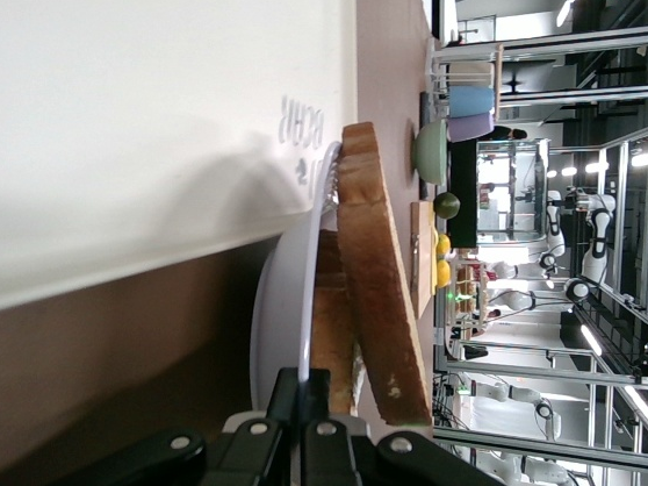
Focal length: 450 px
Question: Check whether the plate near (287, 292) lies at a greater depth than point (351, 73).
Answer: No

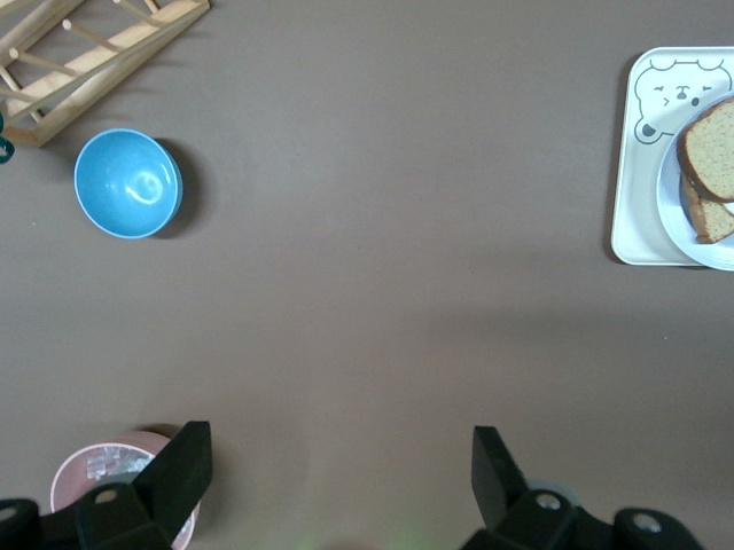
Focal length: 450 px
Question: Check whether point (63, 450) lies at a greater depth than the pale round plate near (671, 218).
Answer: Yes

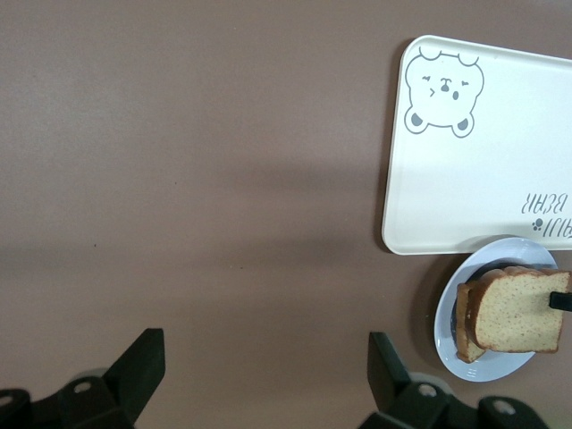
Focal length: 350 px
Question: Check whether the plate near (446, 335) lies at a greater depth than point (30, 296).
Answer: Yes

